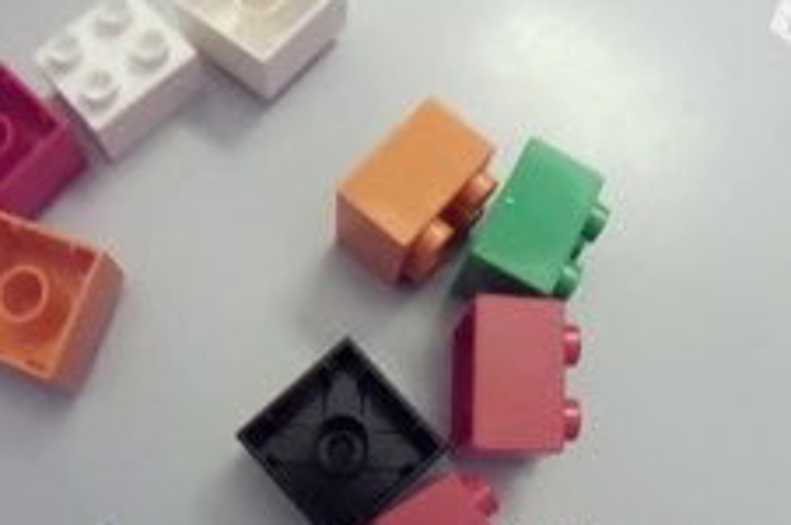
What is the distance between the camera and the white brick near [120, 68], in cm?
18.2cm
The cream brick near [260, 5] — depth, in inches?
7.5in
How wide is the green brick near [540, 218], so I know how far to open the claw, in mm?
22mm
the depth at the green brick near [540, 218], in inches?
6.4in
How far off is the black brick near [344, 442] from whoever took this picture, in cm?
16.6cm
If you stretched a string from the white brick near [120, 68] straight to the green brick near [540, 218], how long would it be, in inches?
4.2in
